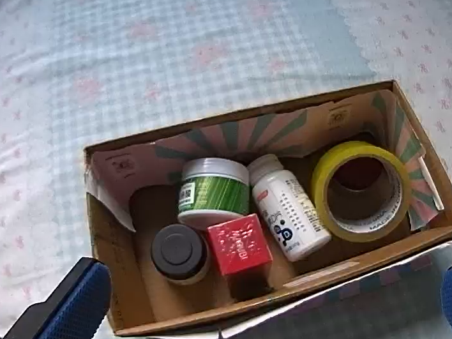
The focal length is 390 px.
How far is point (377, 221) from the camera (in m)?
0.385
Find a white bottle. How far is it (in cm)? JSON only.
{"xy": [286, 208], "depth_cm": 37.0}
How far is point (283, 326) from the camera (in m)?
0.359
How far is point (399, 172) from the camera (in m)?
0.364
